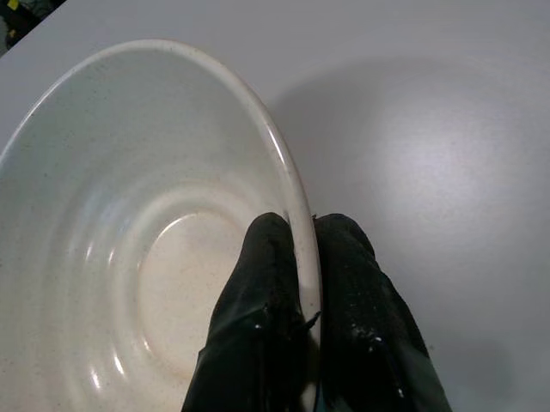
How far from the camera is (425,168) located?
131 mm

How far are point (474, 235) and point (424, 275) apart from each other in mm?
21

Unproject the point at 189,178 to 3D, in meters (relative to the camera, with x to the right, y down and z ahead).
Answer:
(-0.035, -0.009, 0.140)

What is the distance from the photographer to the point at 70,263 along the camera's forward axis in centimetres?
15.9

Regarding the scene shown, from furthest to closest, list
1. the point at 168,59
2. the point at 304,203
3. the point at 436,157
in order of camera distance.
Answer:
the point at 436,157, the point at 168,59, the point at 304,203

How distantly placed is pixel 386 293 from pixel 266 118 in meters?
0.04

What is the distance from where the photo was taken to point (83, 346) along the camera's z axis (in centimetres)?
15.1

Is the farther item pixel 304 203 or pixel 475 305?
pixel 475 305

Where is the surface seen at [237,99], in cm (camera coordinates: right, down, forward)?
(-0.9, -2.4, 8.2)

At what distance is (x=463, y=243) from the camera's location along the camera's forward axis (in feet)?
0.38

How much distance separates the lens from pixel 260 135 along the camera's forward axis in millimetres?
77

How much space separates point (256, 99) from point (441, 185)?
0.267ft

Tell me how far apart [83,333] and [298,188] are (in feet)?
0.44

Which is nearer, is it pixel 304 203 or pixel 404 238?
pixel 304 203

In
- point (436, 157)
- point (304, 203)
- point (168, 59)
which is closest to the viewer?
point (304, 203)

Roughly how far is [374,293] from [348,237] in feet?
0.05

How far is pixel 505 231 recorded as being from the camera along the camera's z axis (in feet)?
0.36

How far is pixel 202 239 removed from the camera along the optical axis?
13.6cm

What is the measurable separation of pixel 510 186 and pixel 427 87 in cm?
5.3

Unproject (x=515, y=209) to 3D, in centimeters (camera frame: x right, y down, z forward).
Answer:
(7.7, 0.3, 11.2)

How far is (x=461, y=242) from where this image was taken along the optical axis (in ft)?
0.38

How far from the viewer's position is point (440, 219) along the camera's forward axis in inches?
4.80
